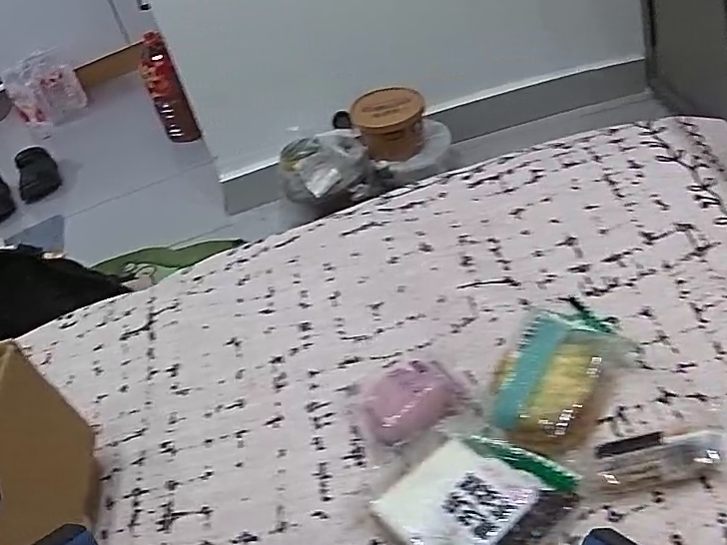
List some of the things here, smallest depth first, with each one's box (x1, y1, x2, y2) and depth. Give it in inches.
- small clear plastic package: [487, 303, 635, 454], 11.9 in
- pink packaged item: [360, 358, 464, 446], 13.1 in
- brown round container: [351, 88, 426, 162], 49.3 in
- clear plastic bag: [279, 132, 374, 212], 49.6 in
- red bottle: [142, 31, 202, 143], 65.6 in
- black slipper: [15, 147, 63, 204], 71.3 in
- clear plastic bag: [25, 52, 89, 125], 85.9 in
- clear plastic bag: [0, 62, 54, 137], 87.3 in

